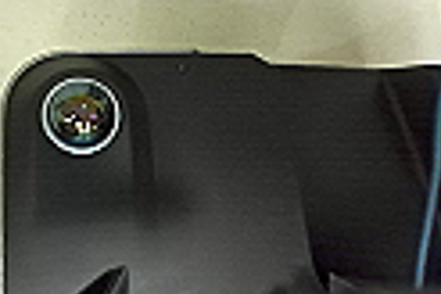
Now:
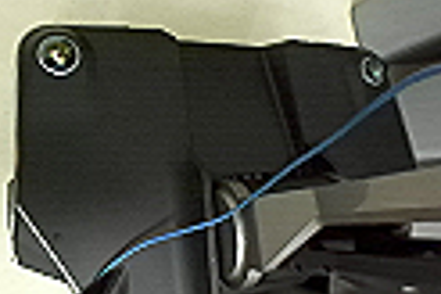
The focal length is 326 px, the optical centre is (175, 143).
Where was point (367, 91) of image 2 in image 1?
out of view
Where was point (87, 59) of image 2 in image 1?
[130, 113]
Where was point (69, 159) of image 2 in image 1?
out of view
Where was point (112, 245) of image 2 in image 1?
out of view
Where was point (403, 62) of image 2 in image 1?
out of view
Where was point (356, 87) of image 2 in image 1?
out of view
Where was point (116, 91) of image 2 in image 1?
[182, 173]
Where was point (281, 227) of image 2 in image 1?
out of view
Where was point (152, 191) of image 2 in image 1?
out of view
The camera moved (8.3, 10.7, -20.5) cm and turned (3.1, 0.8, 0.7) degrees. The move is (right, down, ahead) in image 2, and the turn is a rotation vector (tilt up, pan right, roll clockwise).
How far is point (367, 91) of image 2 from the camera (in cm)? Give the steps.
In image 1: out of view, so can't triangulate
Depth by eye: about 59.0 cm
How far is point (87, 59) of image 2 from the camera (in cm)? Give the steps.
In image 1: (130, 113)
Lens distortion: small
Corrected for the turn = (130, 113) rotated by (-3.1, -0.8, -0.7) degrees = (125, 131)
Disparity in y = 131 - 59 = 72 px
Pixels from centre = 131 - 143 = -12 px
Depth = (focal length * move down - pixels from centre * move ahead) / disparity = (326 * 10.7 - (-12) * (-20.5)) / 72 = (3488.2 - 246) / 72 = 3242.2 / 72 = 45.0 cm
